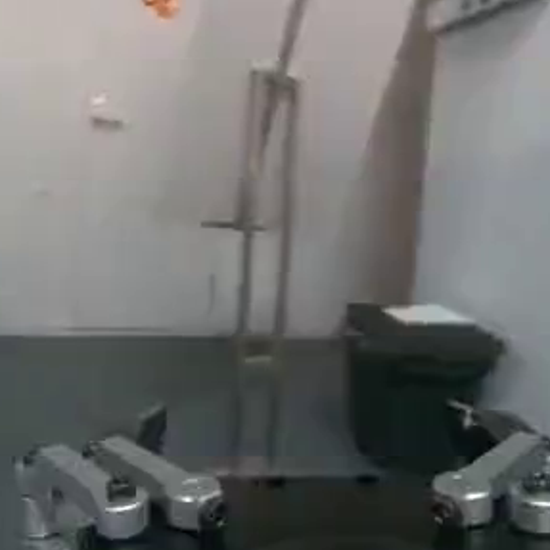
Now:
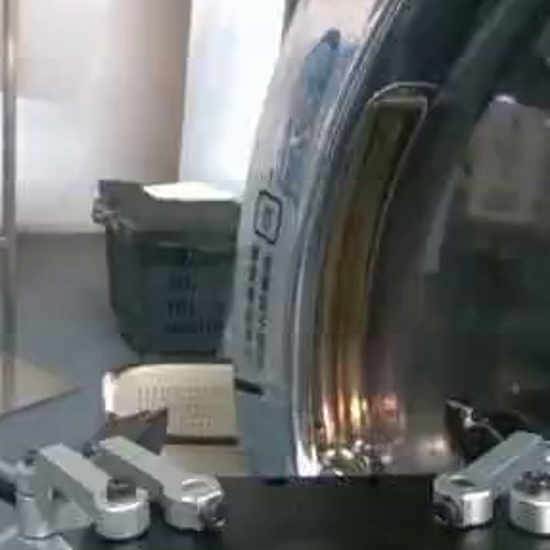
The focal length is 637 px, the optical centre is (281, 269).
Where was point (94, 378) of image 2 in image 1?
hidden
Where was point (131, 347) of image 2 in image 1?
[370, 459]
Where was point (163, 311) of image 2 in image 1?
[405, 429]
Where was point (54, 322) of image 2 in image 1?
[298, 430]
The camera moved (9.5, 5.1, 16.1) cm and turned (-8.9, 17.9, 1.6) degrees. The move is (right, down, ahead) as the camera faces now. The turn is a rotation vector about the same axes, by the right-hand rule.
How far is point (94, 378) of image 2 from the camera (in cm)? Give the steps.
In image 1: hidden, so can't triangulate
Depth by eye: about 155.5 cm
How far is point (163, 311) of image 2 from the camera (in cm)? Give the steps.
In image 1: (405, 429)
Lens distortion: small
Without the rotation = (405, 429) rotated by (8.9, -17.9, -1.6) degrees = (206, 324)
Shift in x = 206 - 163 = 43 px
Pixels from centre = 206 - 281 = -75 px
Depth = (focal length * move right - pixels from centre * move ahead) / shift = (637 * 9.5 - (-75) * 16.1) / 43 = (6051.5 - (-1207.5)) / 43 = 7259 / 43 = 168.8 cm
